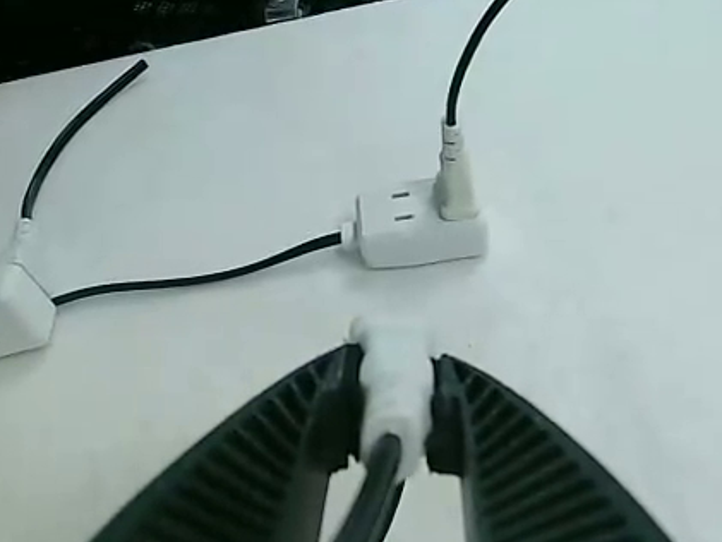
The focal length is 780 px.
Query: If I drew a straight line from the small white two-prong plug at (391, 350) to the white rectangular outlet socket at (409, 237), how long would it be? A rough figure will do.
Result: 16 centimeters.
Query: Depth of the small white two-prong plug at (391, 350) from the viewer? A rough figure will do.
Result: 13 centimeters.
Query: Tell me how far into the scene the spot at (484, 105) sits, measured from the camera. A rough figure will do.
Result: 34 centimeters.
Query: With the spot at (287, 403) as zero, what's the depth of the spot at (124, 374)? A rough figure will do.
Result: 18 centimeters.
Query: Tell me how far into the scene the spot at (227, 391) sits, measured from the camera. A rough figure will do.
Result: 28 centimeters.
